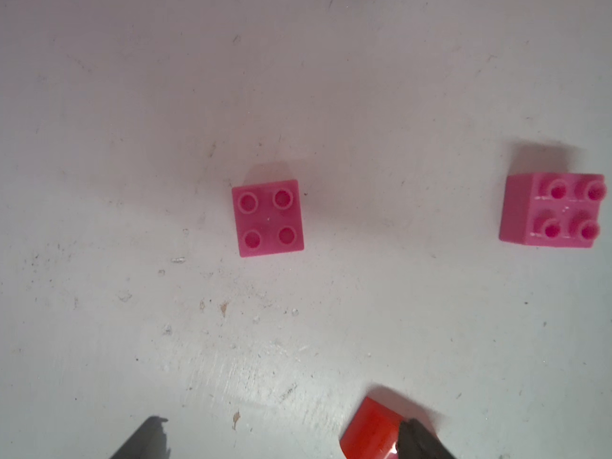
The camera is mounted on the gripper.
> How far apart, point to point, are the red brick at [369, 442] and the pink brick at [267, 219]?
12.5 cm
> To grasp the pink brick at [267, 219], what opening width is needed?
3.1 cm
